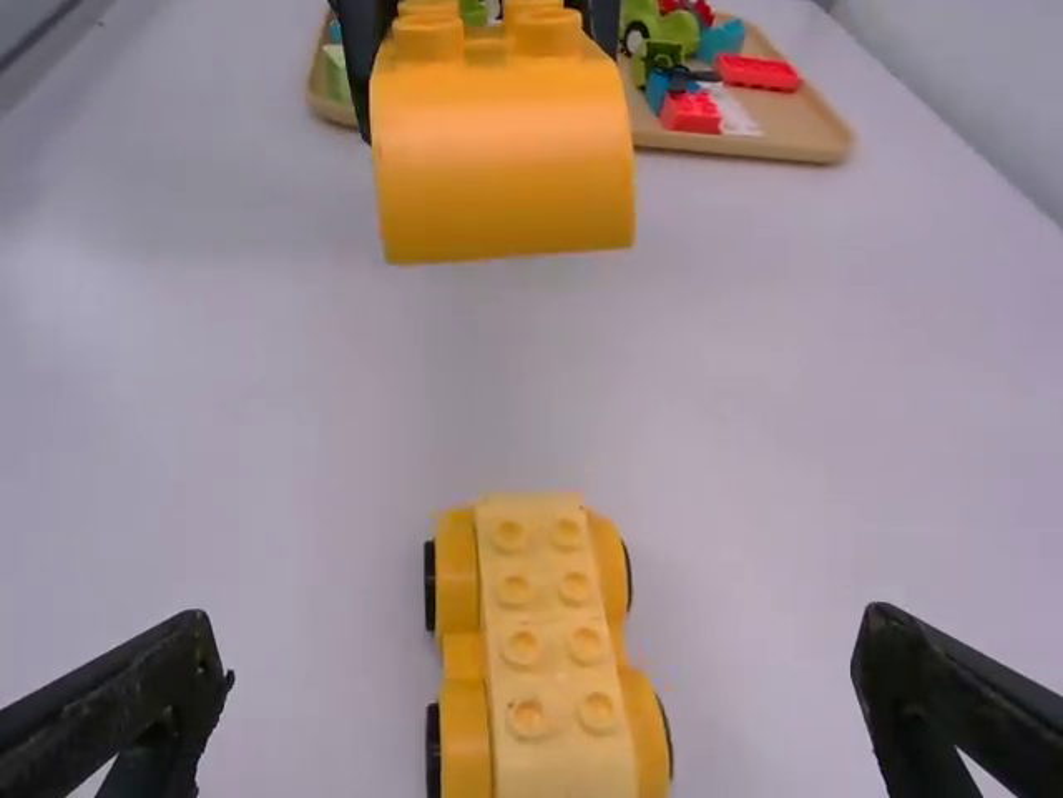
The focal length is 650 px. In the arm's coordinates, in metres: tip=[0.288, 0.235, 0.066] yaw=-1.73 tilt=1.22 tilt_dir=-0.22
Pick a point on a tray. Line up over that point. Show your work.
Tray: pixel (783, 142)
Spot straight below the gripper: (495, 772)
Offset right in the image ≈ 0.182 m
Offset up in the image ≈ 0.394 m
Image right, in the arm's axes = (cos(yaw), sin(yaw)) = (cos(-1.73), sin(-1.73)) = (-0.159, -0.987)
Image up, in the arm's axes = (-sin(yaw), cos(yaw)) = (0.987, -0.159)
Move = offset right × image right + offset up × image up = 0.182 × (-0.159, -0.987) + 0.394 × (0.987, -0.159) = (0.360, -0.242) m
New position = tip + move = (0.288, 0.235) + (0.360, -0.242) = (0.648, -0.007) m
Distance to move = √(0.360² + (-0.242)²) = 0.434 m
Already lined up (within 0.02 m)? 0.434 ≥ 0.02, so no
